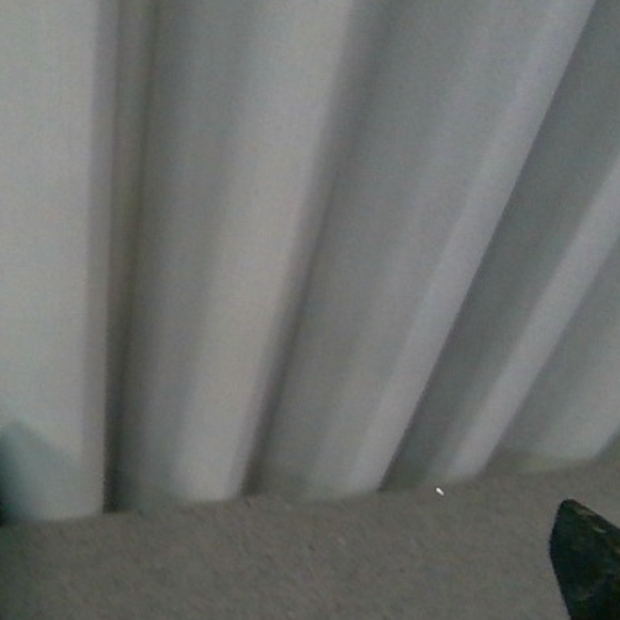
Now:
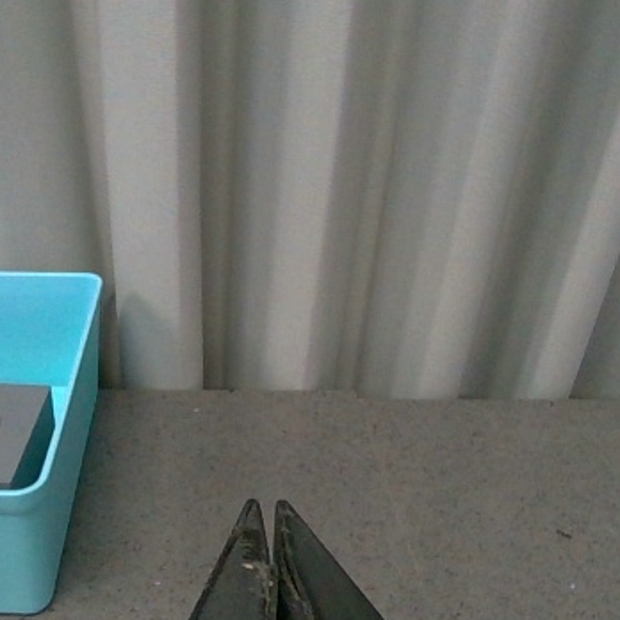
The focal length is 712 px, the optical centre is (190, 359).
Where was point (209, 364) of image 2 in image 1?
[110, 477]
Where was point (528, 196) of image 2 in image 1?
[474, 283]
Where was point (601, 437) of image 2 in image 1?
[530, 528]
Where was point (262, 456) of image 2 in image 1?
[197, 617]
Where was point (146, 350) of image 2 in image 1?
[37, 481]
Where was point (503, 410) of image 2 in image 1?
[433, 501]
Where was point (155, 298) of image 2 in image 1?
[50, 430]
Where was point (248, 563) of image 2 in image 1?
on the gripper
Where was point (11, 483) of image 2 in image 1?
out of view
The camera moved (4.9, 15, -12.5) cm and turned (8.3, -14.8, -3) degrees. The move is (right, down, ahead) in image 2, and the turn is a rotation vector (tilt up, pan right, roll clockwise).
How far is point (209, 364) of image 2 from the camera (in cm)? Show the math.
Same point in image 1: (110, 477)
Lens distortion: small
With the camera's turn undone = (110, 477) rotated by (-8.3, 14.8, 3) degrees = (287, 588)
Disparity in y = 588 - 364 = 224 px
Pixels from centre = 588 - 359 = 229 px
Depth = (focal length · move down - pixels from centre · move ahead) / disparity = (712 · 15 - 229 · (-12.5)) / 224 = (10680 - (-2862.5)) / 224 = 13542.5 / 224 = 60.5 cm
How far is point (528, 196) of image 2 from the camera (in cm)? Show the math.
Same point in image 1: (474, 283)
Lens distortion: small
With the camera's turn undone = (474, 283) rotated by (-8.3, 14.8, 3) degrees = (718, 406)
Disparity in y = 406 - 196 = 210 px
Pixels from centre = 406 - 359 = 47 px
Depth = (focal length · move down - pixels from centre · move ahead) / disparity = (712 · 15 - 47 · (-12.5)) / 210 = (10680 - (-587.5)) / 210 = 11267.5 / 210 = 53.7 cm
